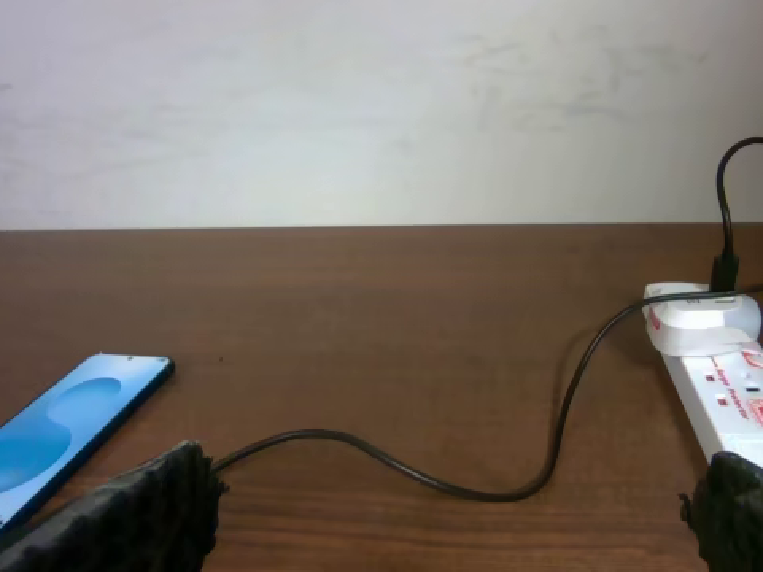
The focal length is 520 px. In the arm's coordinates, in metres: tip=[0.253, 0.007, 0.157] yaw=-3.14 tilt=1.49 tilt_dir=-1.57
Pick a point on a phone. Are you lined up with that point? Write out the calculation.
Phone: pixel (24, 461)
Where the gripper would land if it went straight down: below the image
Gap right in the image: about -0.270 m
Gap up in the image: about 0.148 m
Image right, in the arm's axes = (cos(yaw), sin(yaw)) = (cos(-3.14), sin(-3.14)) = (-1.000, -0.002)
Image up, in the arm's axes = (-sin(yaw), cos(yaw)) = (0.002, -1.000)
Move = gap right * image right + gap up * image up = -0.270 * (-1.000, -0.002) + 0.148 * (0.002, -1.000) = (0.270, -0.147) m
Target = tip + move = (0.253, 0.007) + (0.270, -0.147) = (0.523, -0.140) m
Distance to move = sqrt(0.270^2 + (-0.147)^2) = 0.307 m
Lined up (within 0.02 m)? 0.307 >= 0.02, so no
